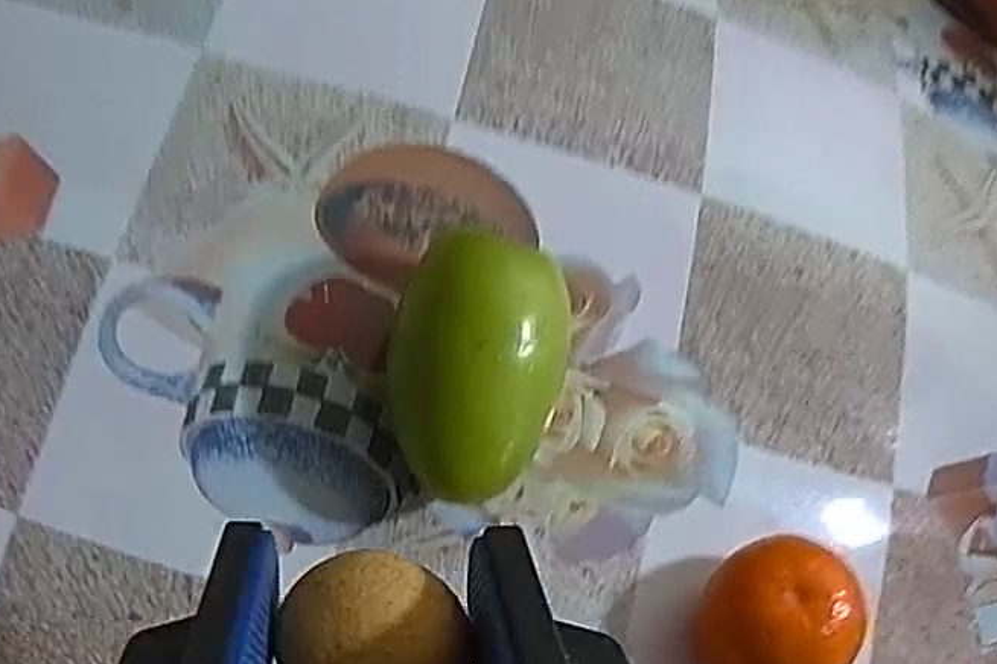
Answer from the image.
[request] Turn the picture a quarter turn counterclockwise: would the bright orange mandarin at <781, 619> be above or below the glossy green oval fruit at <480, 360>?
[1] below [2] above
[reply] 2
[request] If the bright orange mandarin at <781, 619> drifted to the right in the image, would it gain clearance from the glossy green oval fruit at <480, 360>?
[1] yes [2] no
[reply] 1
